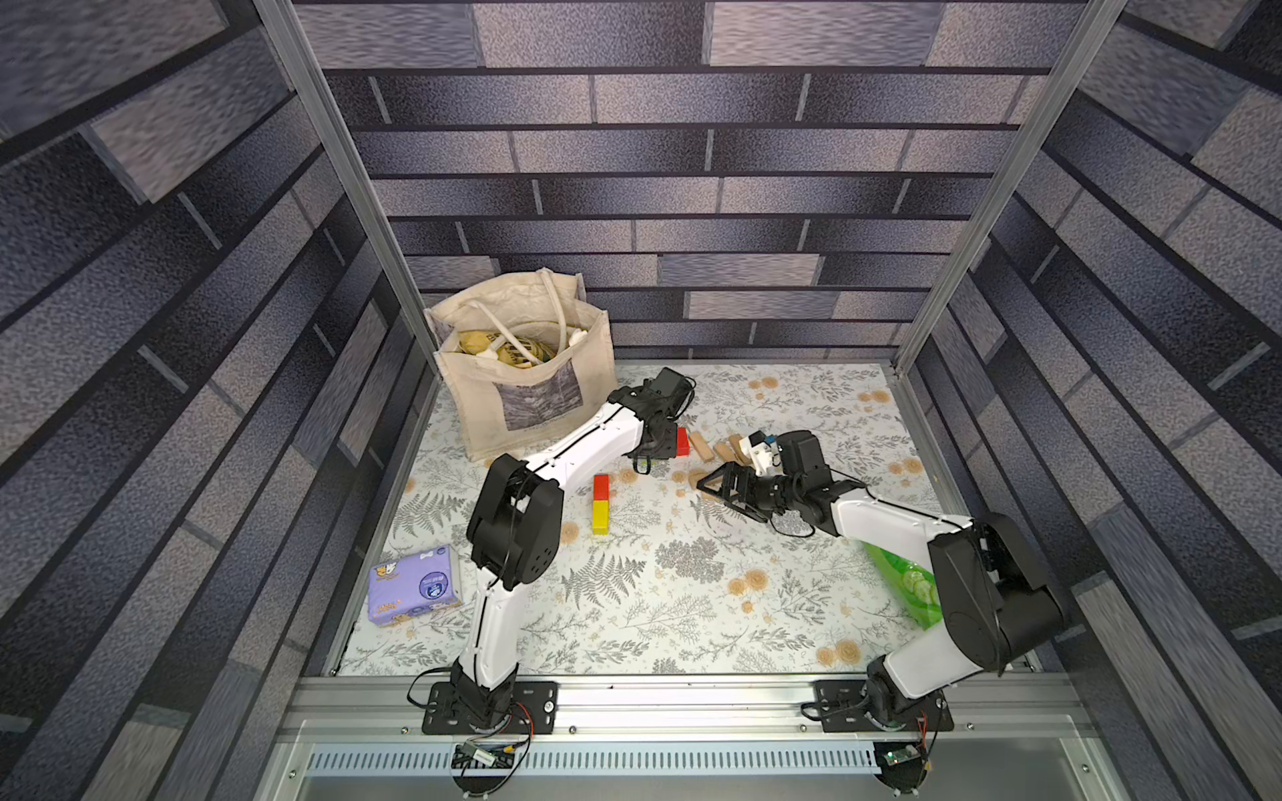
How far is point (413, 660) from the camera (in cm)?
80.5
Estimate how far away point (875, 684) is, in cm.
66.8
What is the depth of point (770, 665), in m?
0.796
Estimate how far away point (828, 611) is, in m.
0.853
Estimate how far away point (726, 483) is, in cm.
80.3
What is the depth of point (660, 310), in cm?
116.1
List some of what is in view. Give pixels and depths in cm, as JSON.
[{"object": "purple white small box", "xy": [427, 581], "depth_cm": 82.6}, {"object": "aluminium front rail", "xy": [655, 706], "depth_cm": 77.1}, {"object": "beige canvas tote bag", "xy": [521, 352], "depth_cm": 91.0}, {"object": "yellow items inside bag", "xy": [469, 342], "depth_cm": 92.3}]
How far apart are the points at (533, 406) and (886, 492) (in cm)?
74.0
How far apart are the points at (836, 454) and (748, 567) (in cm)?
33.8
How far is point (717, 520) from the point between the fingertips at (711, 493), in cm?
9.3
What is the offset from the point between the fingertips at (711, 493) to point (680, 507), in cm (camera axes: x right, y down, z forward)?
-5.2, 4.4, 8.8
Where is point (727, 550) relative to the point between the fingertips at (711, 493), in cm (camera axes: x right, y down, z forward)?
3.4, 11.3, 2.6
